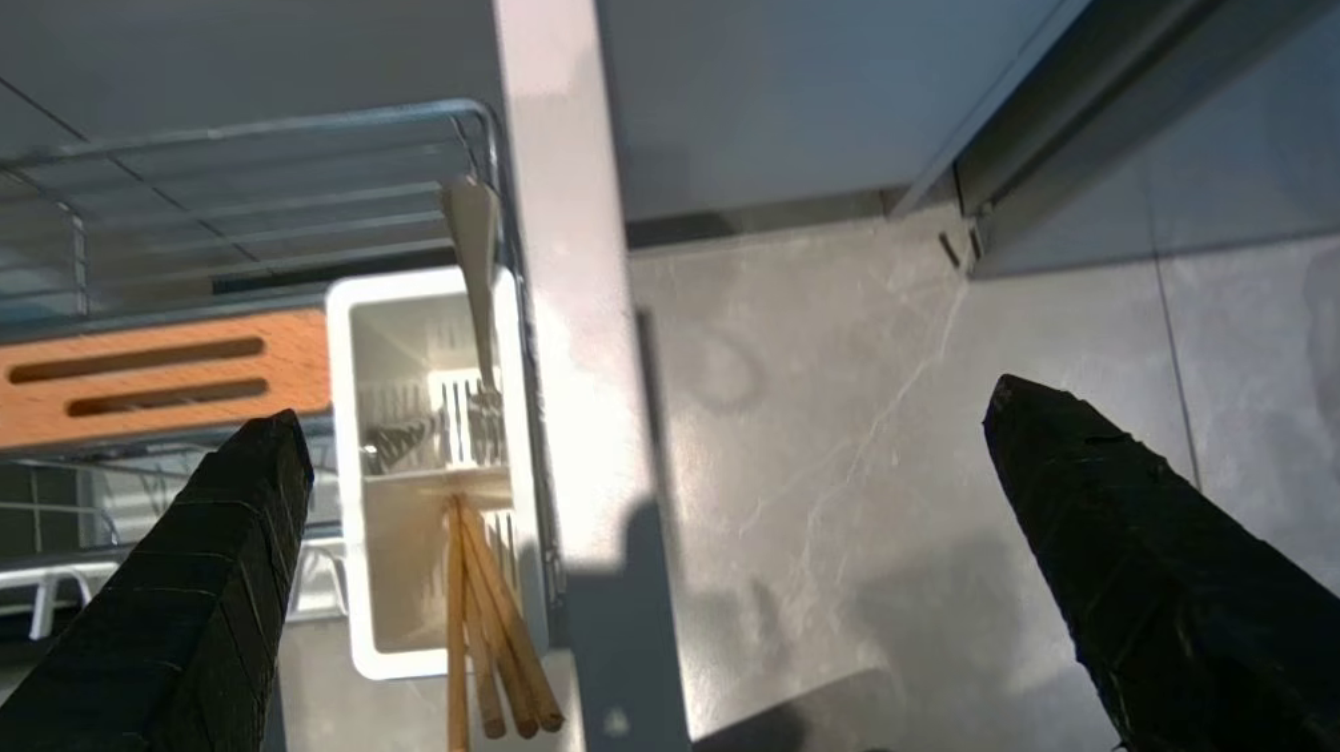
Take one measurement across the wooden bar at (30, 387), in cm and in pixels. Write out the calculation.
Actual size ≈ 4.2 cm
Edges: (25, 344), (38, 446)
Size in the image = √((38 − 25)² + (446 − 344)²) = 103 px
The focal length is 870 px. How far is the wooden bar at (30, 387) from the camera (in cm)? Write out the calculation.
Depth = focal length × actual size / size in the image = 870 × 4.2 / 103 = 35.5 cm
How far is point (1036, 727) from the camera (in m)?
0.852
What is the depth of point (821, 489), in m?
0.877
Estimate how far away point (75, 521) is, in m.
0.706
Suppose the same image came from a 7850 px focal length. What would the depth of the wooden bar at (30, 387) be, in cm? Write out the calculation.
Depth = focal length × actual size / size in the image = 7850 × 4.2 / 103 = 320.1 cm
